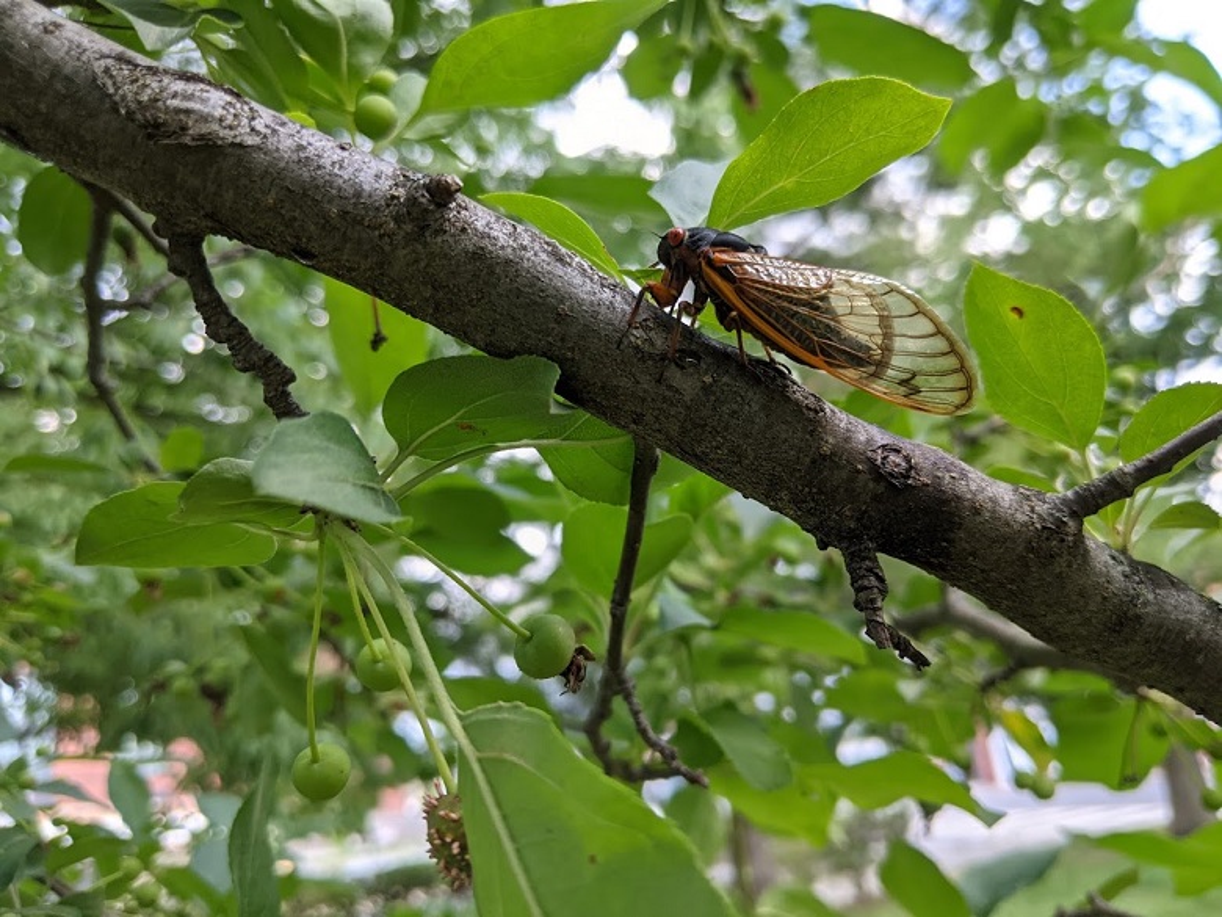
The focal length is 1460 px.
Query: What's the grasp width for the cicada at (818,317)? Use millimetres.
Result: approximately 12 mm
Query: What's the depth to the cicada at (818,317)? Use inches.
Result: approximately 6.6 in
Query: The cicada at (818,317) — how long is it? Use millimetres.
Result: approximately 40 mm
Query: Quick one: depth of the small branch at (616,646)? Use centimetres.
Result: approximately 19.0 cm
